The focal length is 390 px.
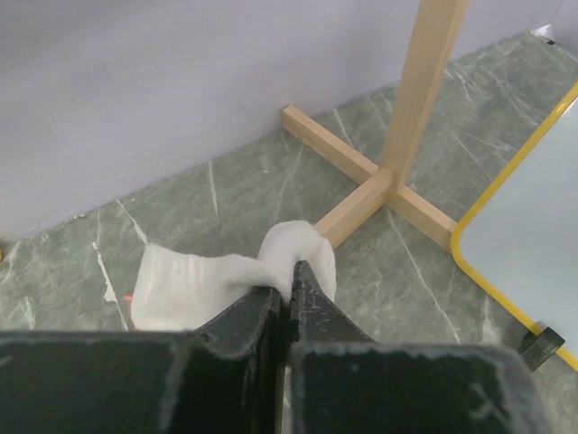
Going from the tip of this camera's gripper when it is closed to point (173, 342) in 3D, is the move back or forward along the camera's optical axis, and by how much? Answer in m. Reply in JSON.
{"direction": "back", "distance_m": 0.114}

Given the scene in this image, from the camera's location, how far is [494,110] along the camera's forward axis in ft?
1.409

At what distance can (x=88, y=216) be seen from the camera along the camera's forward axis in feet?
1.169

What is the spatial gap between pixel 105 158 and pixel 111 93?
60 mm

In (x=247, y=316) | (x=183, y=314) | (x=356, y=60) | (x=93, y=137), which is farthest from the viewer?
(x=356, y=60)

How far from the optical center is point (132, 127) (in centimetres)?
33.1

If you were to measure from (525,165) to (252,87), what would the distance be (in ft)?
0.783

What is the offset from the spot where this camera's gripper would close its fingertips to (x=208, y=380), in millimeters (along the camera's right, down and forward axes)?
(-10, -1, -108)

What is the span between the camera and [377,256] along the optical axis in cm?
32.6

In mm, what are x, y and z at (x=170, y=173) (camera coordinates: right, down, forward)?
(-114, -42, 381)

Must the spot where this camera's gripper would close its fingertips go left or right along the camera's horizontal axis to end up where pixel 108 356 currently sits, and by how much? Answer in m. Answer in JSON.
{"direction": "left", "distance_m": 0.017}

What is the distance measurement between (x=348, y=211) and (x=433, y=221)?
3.08 inches

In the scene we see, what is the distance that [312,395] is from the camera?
1.23 inches

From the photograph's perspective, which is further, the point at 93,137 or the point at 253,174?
the point at 253,174

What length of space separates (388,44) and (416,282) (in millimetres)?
261

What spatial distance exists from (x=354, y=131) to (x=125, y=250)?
252 mm

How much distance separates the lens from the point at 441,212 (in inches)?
12.68

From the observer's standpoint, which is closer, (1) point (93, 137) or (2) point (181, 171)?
(1) point (93, 137)

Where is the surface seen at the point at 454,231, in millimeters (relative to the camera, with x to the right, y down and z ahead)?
(128, 11, 294)

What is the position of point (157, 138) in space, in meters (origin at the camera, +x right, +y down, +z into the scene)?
(-0.115, -0.069, 0.350)

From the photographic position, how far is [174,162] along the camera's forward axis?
37.6cm

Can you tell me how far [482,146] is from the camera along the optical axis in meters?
0.399

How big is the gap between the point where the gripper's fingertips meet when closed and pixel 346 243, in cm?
19.1

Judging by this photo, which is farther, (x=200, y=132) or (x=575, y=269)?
(x=200, y=132)

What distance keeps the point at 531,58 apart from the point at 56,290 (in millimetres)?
591

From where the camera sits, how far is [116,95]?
30.6 centimetres

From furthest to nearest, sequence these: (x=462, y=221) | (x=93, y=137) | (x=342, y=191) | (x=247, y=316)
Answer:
(x=342, y=191) > (x=93, y=137) > (x=462, y=221) > (x=247, y=316)
